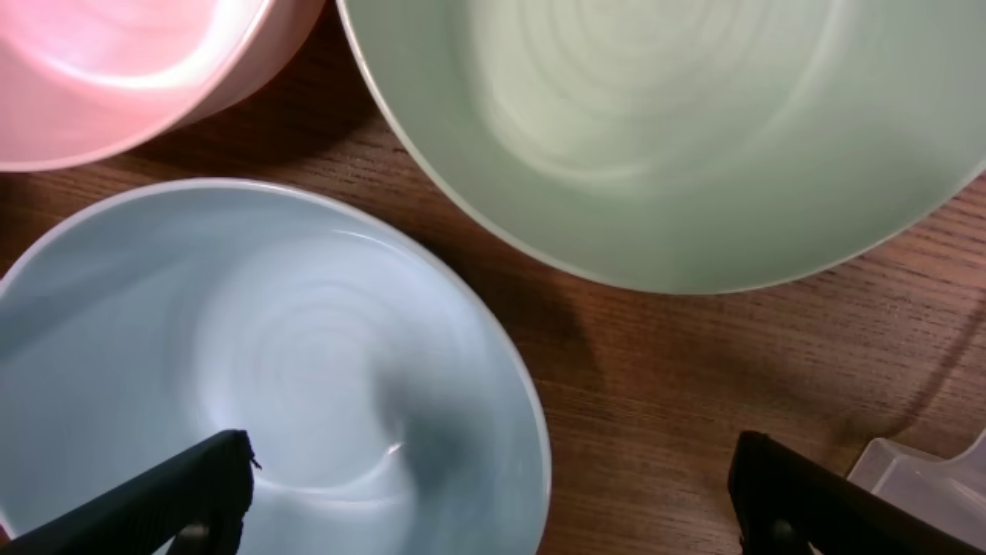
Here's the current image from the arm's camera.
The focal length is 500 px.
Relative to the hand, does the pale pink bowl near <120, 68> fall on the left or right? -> Left!
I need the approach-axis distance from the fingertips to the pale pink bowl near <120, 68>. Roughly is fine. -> Estimated 3 inches.
